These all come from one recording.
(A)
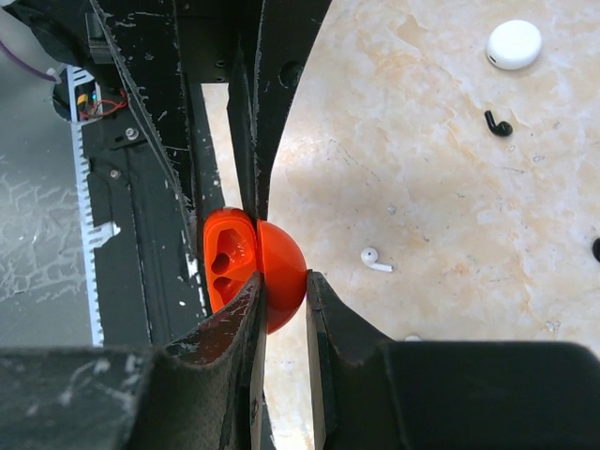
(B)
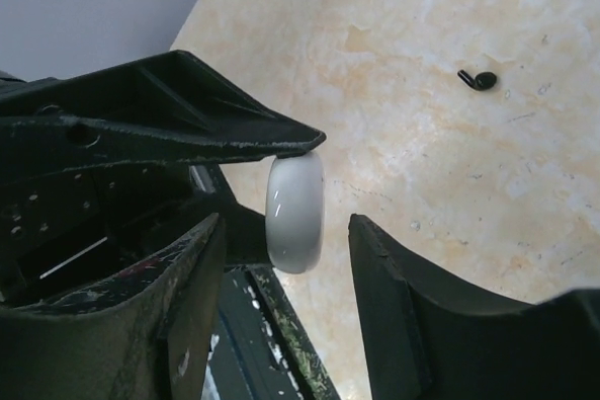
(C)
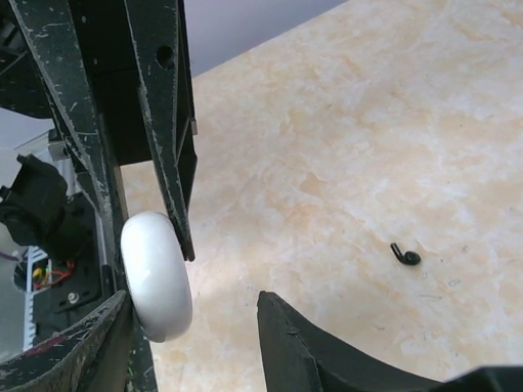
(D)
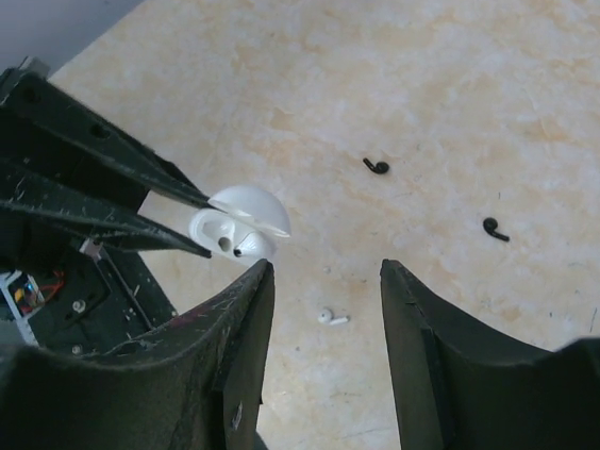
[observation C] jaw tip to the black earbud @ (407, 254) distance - 313 millimeters
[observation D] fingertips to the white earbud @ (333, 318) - 314 millimeters
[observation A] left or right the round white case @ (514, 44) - right
